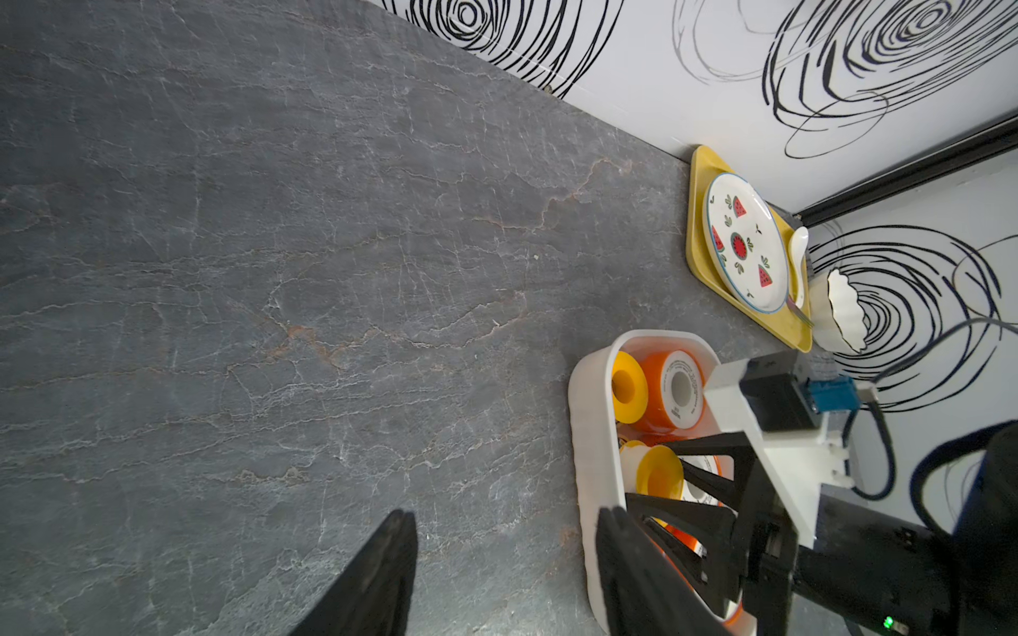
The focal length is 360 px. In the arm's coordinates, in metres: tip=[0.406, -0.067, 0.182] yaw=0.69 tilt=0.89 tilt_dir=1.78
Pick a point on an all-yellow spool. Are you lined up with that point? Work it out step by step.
All-yellow spool: at (630, 388)
Where the gripper would land if it went straight down: (377, 470)
Offset right in the image: about 0.203 m
Offset up in the image: about 0.058 m
Image right, in the arm's axes = (cos(yaw), sin(yaw)) = (cos(0.69), sin(0.69)) = (0.771, 0.637)
Image up, in the arm's axes = (-sin(yaw), cos(yaw)) = (-0.637, 0.771)
Move = offset right * image right + offset up * image up = 0.203 * (0.771, 0.637) + 0.058 * (-0.637, 0.771) = (0.120, 0.174) m
New position = tip + move = (0.406, -0.067) + (0.120, 0.174) = (0.526, 0.107) m
Length of the move = sqrt(0.120^2 + 0.174^2) = 0.211 m
Lined up (within 0.02 m)? 0.211 >= 0.02, so no
